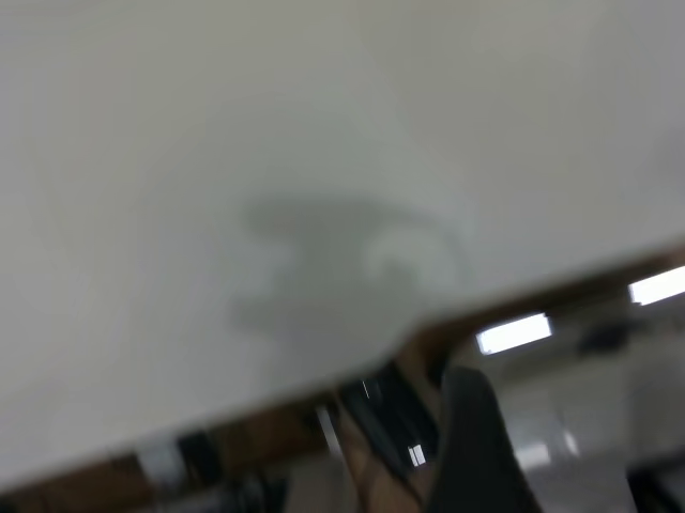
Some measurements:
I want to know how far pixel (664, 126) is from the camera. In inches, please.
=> That's 18.9 inches.
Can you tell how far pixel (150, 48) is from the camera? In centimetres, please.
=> Maybe 48.9 centimetres.
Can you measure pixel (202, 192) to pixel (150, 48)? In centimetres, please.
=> Around 11.2 centimetres.
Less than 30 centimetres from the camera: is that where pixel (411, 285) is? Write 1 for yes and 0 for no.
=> 0
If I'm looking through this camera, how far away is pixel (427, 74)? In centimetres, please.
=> About 48.3 centimetres from the camera.
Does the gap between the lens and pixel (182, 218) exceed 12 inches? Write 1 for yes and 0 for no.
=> 1
